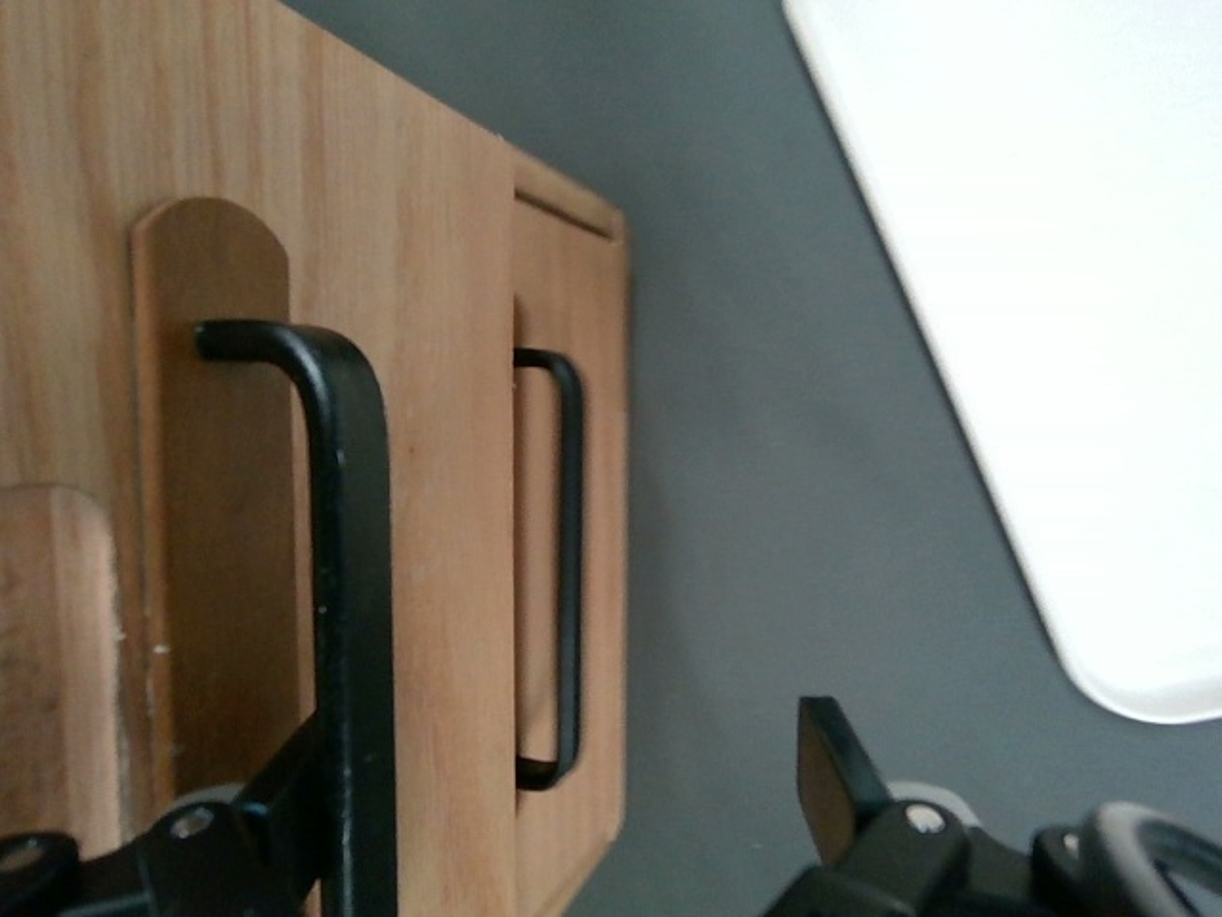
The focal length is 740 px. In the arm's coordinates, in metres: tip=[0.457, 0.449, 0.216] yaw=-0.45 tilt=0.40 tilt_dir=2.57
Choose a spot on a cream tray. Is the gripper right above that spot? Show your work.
Cream tray: at (1033, 287)
Spot straight below the gripper: (785, 527)
Error right in the image ≈ 0.108 m
Error up in the image ≈ 0.110 m
Image right, in the arm's axes = (cos(yaw), sin(yaw)) = (cos(-0.45), sin(-0.45)) = (0.900, -0.435)
Image up, in the arm's axes = (-sin(yaw), cos(yaw)) = (0.435, 0.900)
Move = error right × image right + error up × image up = 0.108 × (0.900, -0.435) + 0.110 × (0.435, 0.900) = (0.145, 0.052) m
Target = tip + move = (0.457, 0.449) + (0.145, 0.052) = (0.602, 0.501) m
Length of the move = √(0.145² + 0.052²) = 0.154 m
Lined up (within 0.02 m)? 0.154 ≥ 0.02, so no
